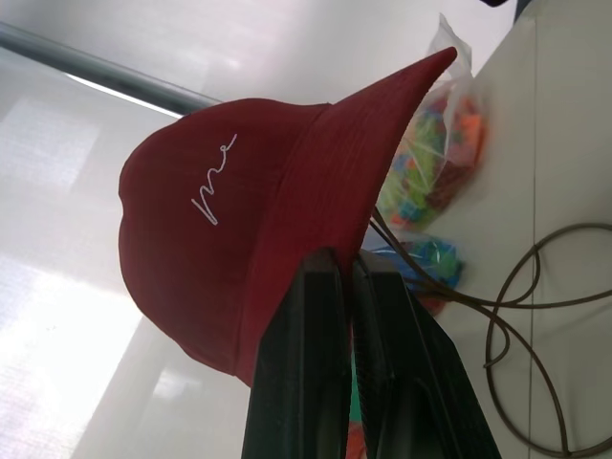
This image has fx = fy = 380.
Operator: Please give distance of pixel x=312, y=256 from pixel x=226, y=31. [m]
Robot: 0.916
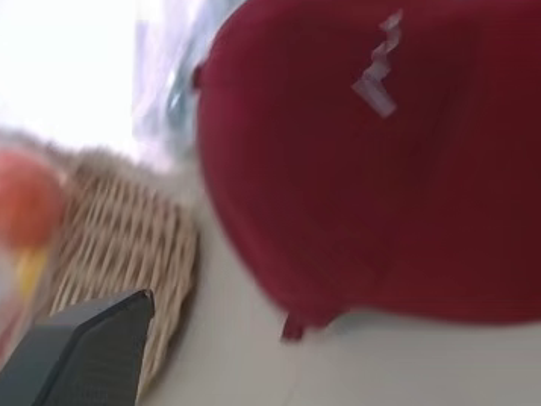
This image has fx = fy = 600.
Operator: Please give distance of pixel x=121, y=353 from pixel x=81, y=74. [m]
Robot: 0.816
